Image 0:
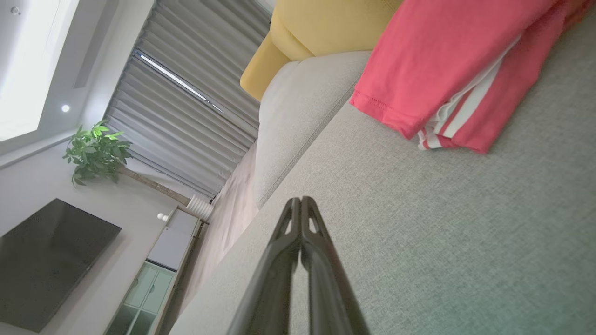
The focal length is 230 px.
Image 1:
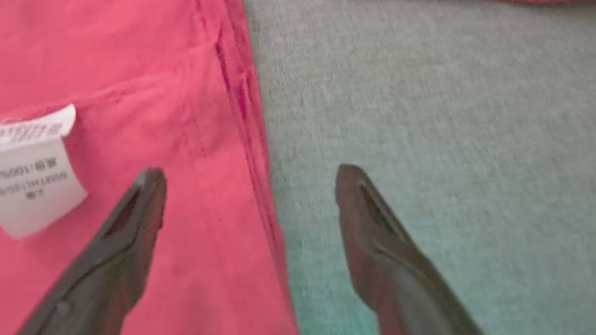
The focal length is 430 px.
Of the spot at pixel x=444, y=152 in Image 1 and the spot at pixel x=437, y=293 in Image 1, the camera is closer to the spot at pixel x=437, y=293 in Image 1.
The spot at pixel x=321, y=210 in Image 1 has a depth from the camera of 14 cm.
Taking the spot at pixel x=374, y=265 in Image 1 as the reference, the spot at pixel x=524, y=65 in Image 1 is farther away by 8 cm.
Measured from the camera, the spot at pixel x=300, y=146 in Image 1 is 15 cm away.
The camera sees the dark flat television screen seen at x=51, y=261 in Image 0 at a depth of 187 cm.
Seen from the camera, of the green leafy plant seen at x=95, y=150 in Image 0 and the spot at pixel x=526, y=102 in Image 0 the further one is the green leafy plant seen at x=95, y=150 in Image 0.
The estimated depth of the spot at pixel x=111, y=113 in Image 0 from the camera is 334 cm.
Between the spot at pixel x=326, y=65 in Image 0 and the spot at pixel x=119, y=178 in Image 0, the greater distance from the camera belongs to the spot at pixel x=119, y=178 in Image 0.
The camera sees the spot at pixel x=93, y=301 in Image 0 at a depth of 192 cm.
